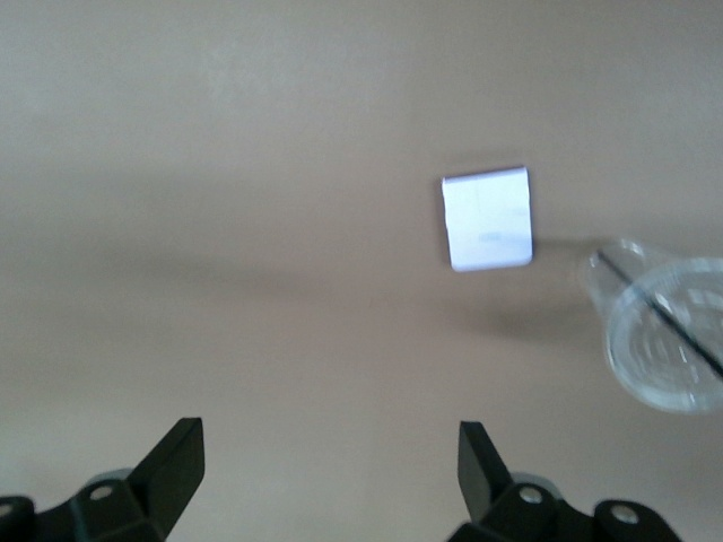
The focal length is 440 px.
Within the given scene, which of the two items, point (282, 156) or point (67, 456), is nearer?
point (282, 156)

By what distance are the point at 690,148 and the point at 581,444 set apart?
0.993 ft

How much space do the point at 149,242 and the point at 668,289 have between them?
1.588 feet

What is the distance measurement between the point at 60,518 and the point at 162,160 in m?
0.420

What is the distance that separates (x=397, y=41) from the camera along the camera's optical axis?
1.242 feet

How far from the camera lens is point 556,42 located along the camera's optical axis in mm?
355

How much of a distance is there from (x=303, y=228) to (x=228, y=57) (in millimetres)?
176

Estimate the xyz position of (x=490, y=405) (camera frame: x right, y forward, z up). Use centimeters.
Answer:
(13.4, 46.3, -14.2)

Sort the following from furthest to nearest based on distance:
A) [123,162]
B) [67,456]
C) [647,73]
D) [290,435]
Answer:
[67,456]
[290,435]
[123,162]
[647,73]

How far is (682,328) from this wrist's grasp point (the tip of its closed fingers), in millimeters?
239

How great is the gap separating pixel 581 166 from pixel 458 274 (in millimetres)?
145

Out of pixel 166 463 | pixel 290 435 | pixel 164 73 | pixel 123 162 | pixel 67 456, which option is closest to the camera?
pixel 166 463

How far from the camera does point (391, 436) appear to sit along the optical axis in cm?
50.0

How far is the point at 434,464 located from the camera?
1.638 ft

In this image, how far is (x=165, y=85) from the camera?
431 mm

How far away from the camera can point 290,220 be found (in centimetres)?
44.7

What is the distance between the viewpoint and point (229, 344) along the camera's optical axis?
1.665ft

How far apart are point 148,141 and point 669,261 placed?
51.8 centimetres

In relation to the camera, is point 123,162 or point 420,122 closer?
point 420,122

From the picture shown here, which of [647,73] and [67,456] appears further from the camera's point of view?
[67,456]

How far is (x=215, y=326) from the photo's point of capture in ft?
1.654

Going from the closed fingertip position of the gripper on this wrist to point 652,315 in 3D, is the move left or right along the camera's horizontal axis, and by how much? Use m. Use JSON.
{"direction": "right", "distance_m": 0.192}

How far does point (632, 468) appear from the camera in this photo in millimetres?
452

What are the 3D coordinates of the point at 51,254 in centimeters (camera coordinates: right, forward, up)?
(-37.6, 52.0, 2.2)

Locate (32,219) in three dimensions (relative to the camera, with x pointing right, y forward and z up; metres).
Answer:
(-0.392, 0.511, 0.063)

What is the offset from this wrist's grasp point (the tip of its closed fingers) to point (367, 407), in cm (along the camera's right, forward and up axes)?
(1.5, 33.1, -9.2)

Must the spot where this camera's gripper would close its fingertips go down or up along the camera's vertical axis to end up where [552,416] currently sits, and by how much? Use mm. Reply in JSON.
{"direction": "down", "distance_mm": 90}
